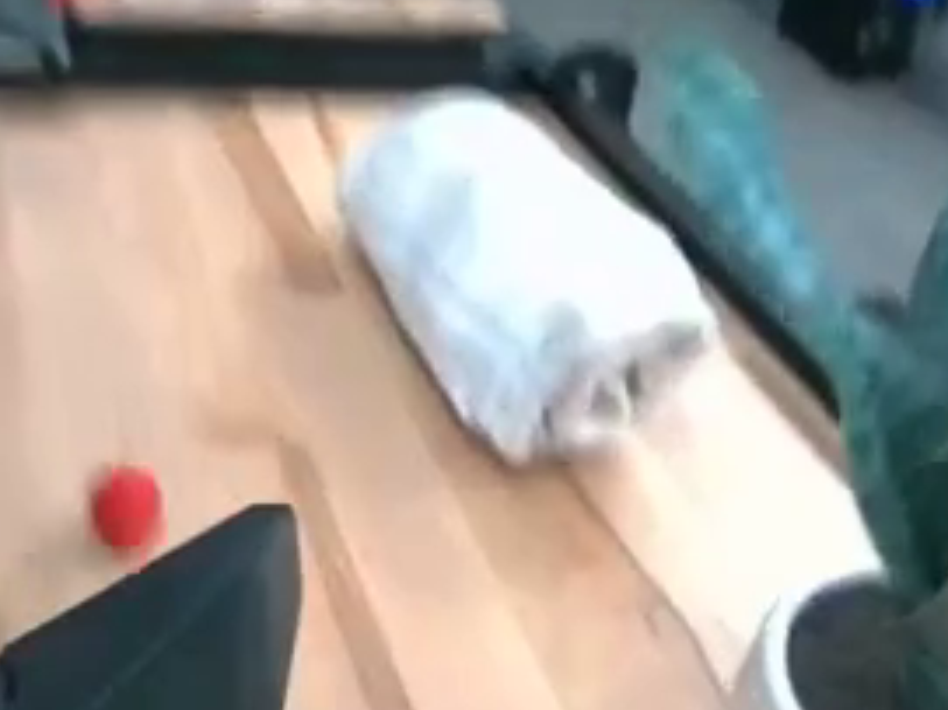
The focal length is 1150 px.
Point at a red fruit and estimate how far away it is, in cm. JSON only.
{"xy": [127, 498], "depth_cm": 36.5}
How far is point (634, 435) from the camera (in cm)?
47.5
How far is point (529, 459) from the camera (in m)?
0.448
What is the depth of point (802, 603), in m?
0.305
